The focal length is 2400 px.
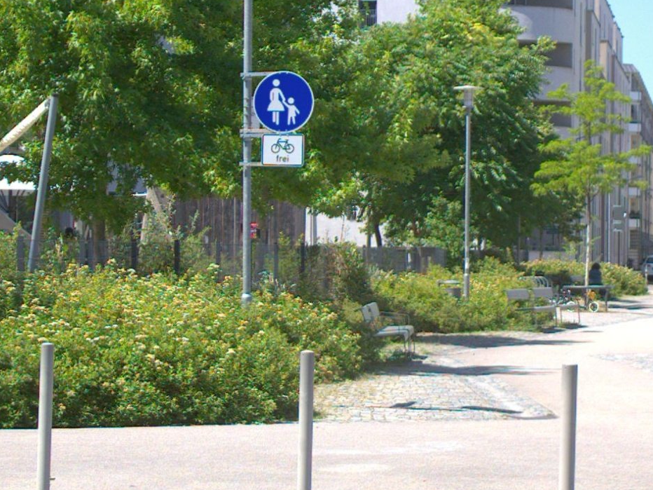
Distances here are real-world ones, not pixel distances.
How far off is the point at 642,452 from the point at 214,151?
13312mm

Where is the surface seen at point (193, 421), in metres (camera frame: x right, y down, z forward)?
(-1.15, 1.52, 20.75)

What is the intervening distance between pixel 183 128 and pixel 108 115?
4.93 feet

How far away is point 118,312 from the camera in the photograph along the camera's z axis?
21997 mm

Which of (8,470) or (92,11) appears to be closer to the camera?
(8,470)

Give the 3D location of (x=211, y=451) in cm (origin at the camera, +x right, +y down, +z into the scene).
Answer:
(-83, 147, 1713)

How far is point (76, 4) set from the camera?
30.0 meters

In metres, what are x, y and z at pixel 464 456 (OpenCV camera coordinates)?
(0.98, 1.49, 16.99)

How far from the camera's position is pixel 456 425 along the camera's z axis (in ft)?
67.9

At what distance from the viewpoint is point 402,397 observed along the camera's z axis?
82.2ft

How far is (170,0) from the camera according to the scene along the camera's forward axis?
95.6 feet

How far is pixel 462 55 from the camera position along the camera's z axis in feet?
218

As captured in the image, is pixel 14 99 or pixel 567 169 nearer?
pixel 14 99

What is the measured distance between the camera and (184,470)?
611 inches

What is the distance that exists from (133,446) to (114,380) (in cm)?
322

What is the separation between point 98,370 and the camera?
66.6 feet

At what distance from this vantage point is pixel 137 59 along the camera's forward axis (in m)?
30.1

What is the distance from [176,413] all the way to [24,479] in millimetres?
5811

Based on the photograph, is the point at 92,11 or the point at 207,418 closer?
the point at 207,418

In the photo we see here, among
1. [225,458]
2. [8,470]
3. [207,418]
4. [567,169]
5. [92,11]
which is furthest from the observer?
[567,169]

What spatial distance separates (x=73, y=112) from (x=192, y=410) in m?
7.01

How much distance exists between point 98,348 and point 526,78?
46615mm

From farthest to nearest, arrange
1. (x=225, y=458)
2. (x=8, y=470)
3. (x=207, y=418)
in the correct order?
(x=207, y=418) > (x=225, y=458) > (x=8, y=470)
